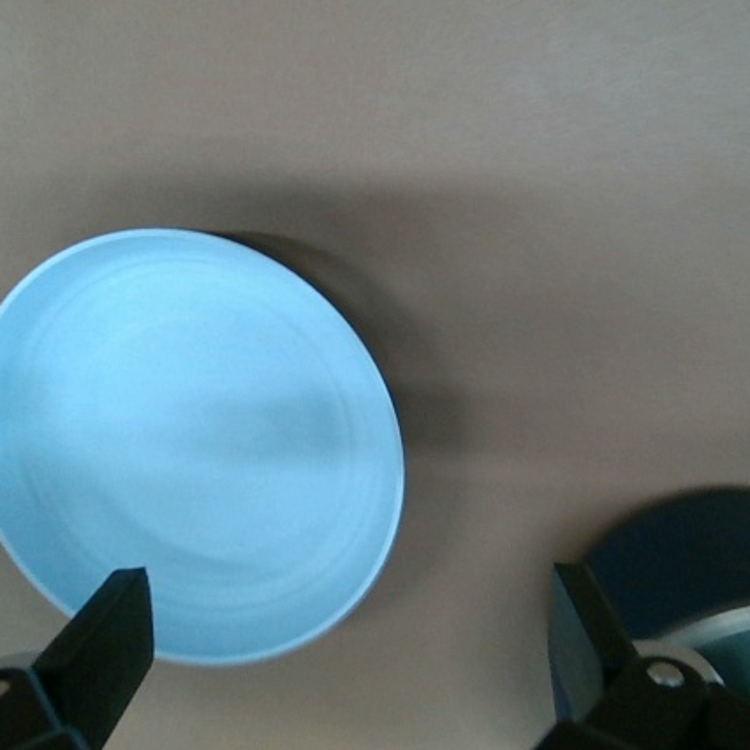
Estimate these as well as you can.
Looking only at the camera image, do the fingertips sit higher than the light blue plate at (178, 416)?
No

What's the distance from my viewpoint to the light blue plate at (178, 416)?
0.316 meters

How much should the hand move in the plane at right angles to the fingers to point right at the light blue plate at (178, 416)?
Left 0.089 meters, up 0.002 meters

